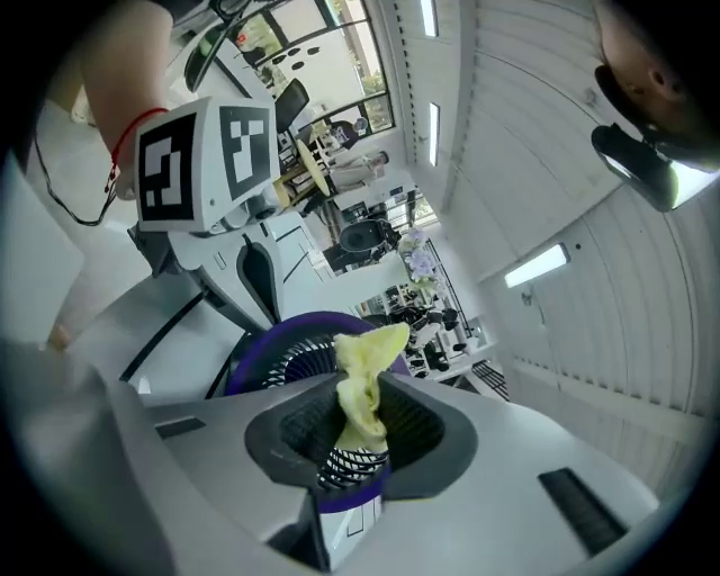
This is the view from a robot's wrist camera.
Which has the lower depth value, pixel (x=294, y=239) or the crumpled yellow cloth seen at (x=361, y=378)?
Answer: Pretty sure it's the crumpled yellow cloth seen at (x=361, y=378).
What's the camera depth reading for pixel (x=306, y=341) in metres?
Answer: About 0.149 meters from the camera.
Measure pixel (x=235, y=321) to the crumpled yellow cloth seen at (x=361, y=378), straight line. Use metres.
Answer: 0.123 meters or so.
